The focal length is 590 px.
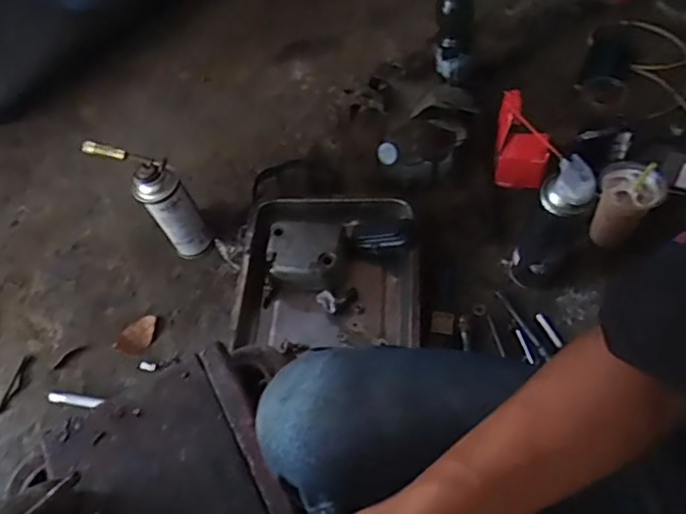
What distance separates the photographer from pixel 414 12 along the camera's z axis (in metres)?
1.328

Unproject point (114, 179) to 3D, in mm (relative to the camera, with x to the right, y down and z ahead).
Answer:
(-430, -145, 1108)

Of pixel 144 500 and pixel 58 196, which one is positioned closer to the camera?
pixel 144 500

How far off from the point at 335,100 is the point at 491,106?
30.3 centimetres

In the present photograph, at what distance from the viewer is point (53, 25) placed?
4.311 ft

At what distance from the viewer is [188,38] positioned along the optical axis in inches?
52.94

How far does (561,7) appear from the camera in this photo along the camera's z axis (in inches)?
47.06

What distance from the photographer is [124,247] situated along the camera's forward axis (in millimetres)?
1001

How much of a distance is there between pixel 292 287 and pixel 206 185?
0.900ft

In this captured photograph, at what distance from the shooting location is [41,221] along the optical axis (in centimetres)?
105.3

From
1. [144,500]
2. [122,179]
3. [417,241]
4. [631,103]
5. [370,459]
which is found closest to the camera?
[370,459]

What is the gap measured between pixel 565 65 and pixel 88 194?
3.024 ft

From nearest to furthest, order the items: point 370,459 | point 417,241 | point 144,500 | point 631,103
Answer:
point 370,459
point 144,500
point 417,241
point 631,103

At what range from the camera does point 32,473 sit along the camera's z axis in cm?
52.9

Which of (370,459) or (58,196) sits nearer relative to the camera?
(370,459)

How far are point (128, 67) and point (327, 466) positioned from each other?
118.8cm

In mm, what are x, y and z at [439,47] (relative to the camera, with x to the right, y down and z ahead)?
(167, -363, 1018)

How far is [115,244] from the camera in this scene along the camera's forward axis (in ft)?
3.317

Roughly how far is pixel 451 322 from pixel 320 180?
1.187ft

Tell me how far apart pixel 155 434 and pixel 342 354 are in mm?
201

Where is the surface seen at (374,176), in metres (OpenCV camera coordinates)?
(0.056, -0.144, 1.052)

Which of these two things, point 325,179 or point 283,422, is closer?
point 283,422

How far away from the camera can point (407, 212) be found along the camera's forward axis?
91.4 cm
